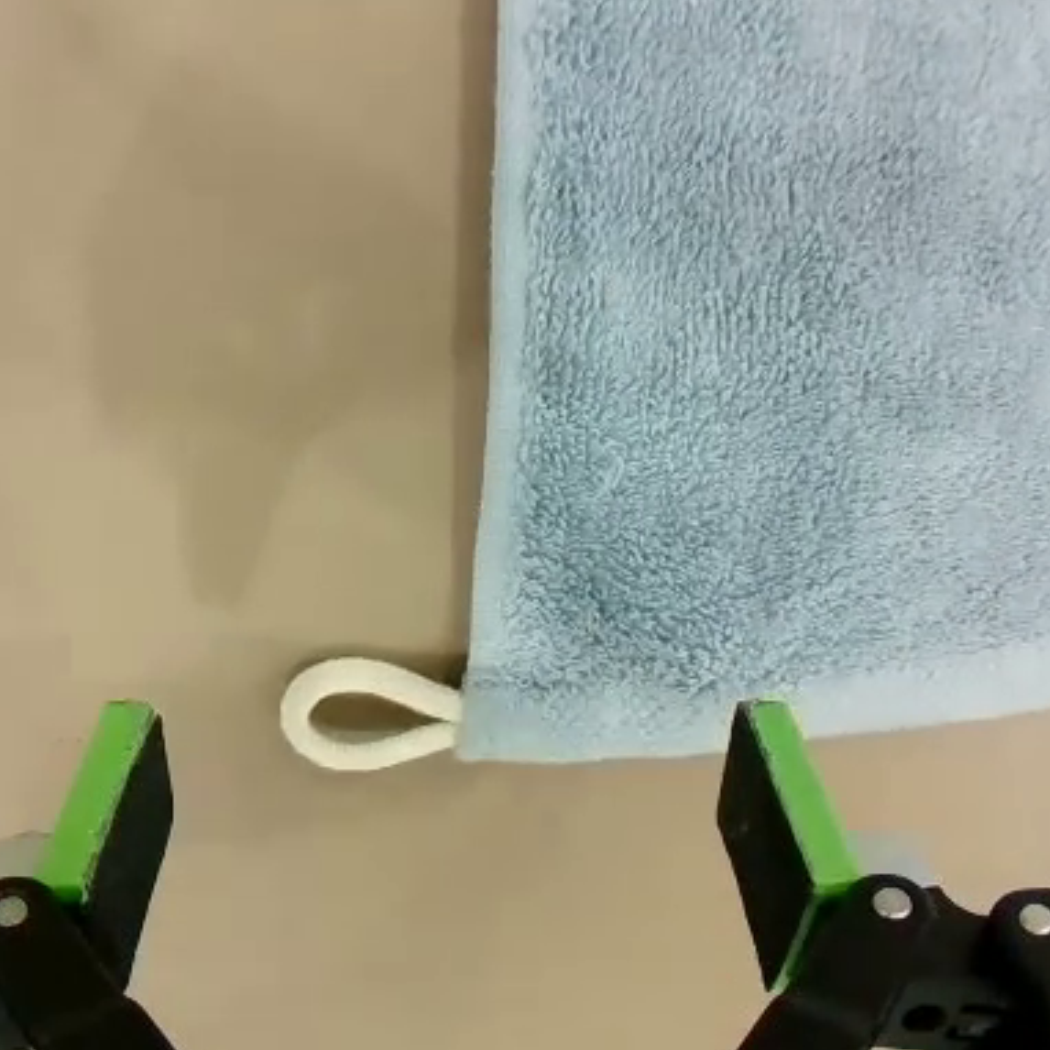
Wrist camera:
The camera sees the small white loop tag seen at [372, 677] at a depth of seventeen centimetres.
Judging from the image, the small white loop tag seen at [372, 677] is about three centimetres long.
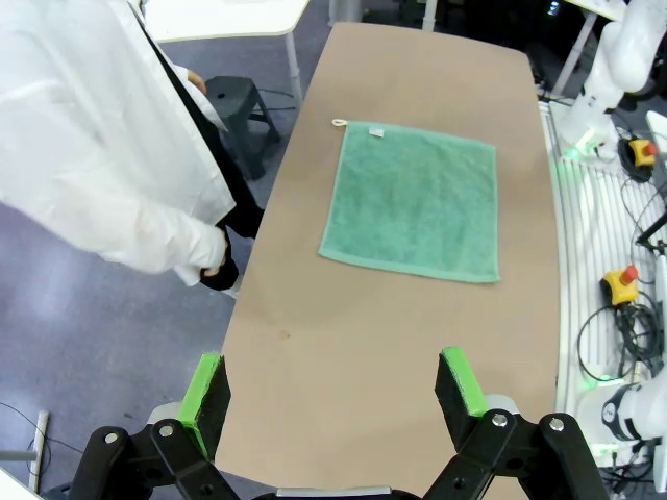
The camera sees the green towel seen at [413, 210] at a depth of seventy-three centimetres.
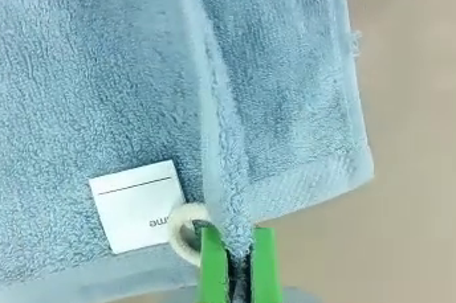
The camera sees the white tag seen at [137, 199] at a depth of nineteen centimetres.
